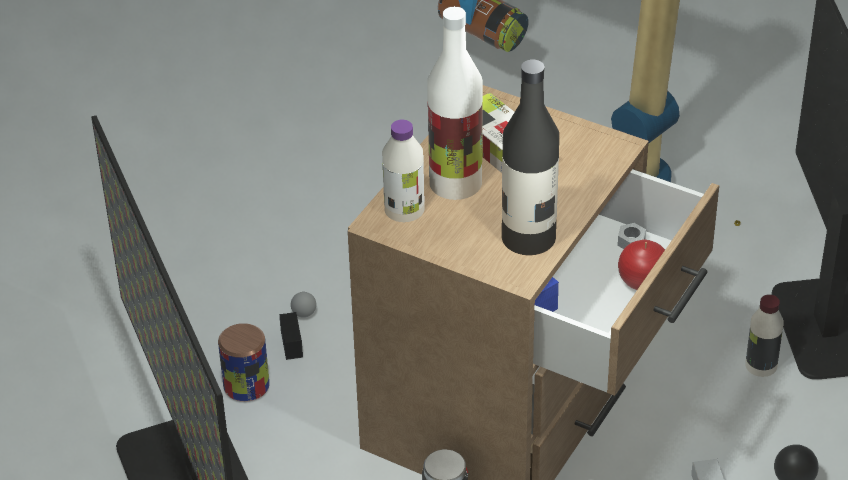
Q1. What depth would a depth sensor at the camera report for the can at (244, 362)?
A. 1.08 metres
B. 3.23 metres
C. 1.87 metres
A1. B. 3.23 metres

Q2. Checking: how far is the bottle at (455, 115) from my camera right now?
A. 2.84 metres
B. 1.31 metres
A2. A. 2.84 metres

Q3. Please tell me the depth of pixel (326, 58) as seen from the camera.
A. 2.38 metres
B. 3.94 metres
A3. B. 3.94 metres

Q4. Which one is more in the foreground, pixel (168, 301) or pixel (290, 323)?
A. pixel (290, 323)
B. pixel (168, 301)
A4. B. pixel (168, 301)

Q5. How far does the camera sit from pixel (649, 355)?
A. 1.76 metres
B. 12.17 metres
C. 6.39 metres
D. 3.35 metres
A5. D. 3.35 metres

